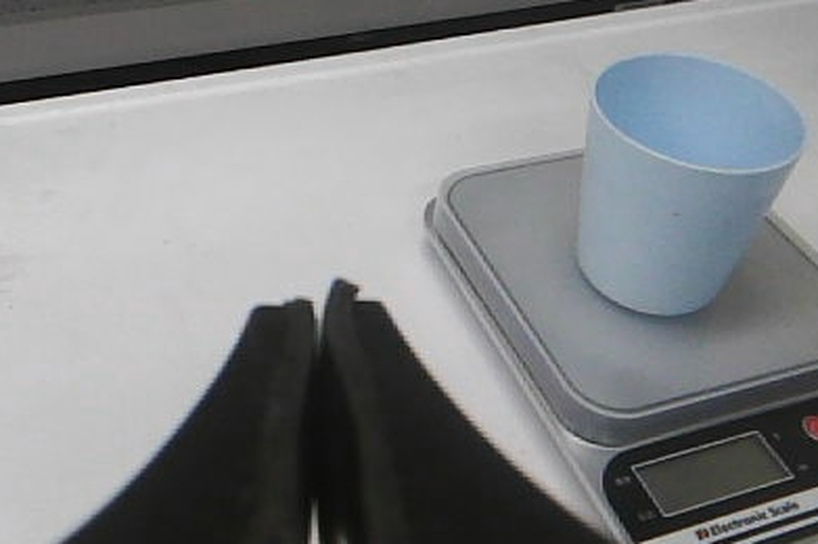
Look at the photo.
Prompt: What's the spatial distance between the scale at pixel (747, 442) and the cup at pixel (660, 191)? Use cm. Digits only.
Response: 10.2

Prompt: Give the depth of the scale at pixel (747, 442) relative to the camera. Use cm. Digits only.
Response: 38.0

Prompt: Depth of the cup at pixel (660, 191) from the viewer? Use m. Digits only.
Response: 0.362

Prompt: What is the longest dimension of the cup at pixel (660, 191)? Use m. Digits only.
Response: 0.102

